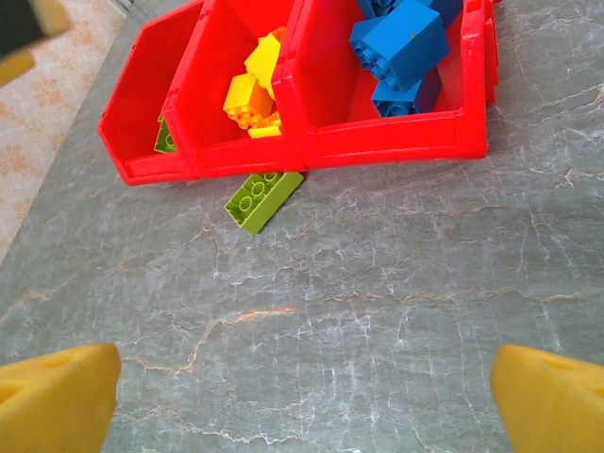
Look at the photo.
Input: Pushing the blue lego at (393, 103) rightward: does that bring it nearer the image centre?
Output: No
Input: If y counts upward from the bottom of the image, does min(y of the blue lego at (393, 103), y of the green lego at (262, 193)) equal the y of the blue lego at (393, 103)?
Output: No
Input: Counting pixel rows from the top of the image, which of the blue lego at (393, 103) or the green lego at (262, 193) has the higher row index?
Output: The green lego
